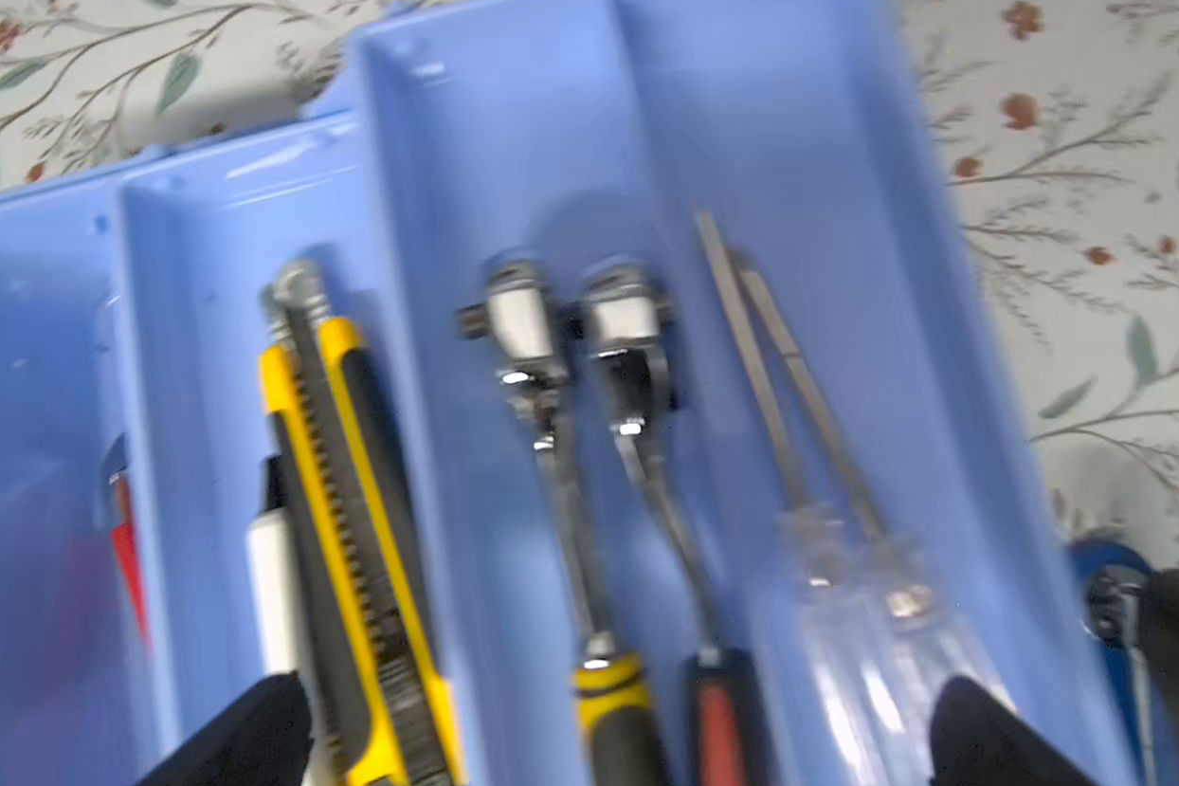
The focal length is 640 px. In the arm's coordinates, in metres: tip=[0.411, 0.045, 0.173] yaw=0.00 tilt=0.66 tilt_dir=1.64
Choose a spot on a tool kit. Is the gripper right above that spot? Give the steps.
Tool kit: at (483, 397)
Going straight down, the gripper lands at: (621, 651)
Error right in the image ≈ -0.032 m
Error up in the image ≈ 0.049 m
Image right, in the arm's axes = (cos(yaw), sin(yaw)) = (cos(0.00), sin(0.00)) = (1.000, 0.000)
Image up, in the arm's axes = (-sin(yaw), cos(yaw)) = (0.000, 1.000)
Move = error right × image right + error up × image up = -0.032 × (1.000, 0.000) + 0.049 × (0.000, 1.000) = (-0.032, 0.049) m
New position = tip + move = (0.411, 0.045) + (-0.032, 0.049) = (0.379, 0.094) m
Distance to move = √((-0.032)² + 0.049²) = 0.059 m
Lined up (within 0.02 m)? 0.059 ≥ 0.02, so no
